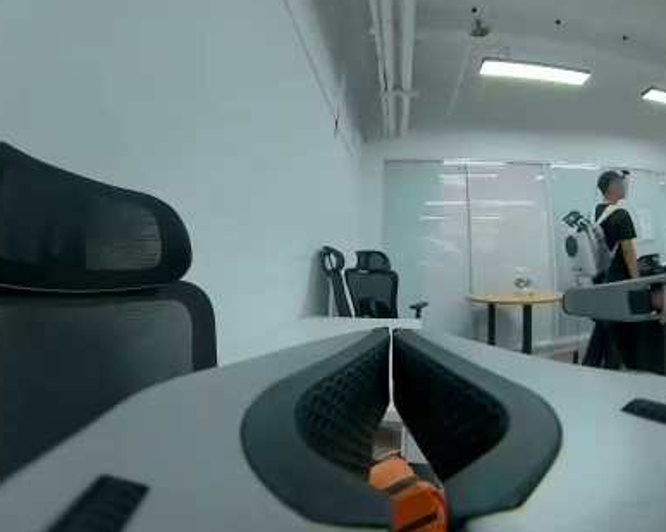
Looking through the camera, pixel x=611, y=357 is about 4.1 feet away.
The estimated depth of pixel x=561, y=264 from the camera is 8.6 feet.
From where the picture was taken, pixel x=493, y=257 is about 9.4 feet away.
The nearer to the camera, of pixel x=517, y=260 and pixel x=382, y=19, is pixel x=382, y=19.
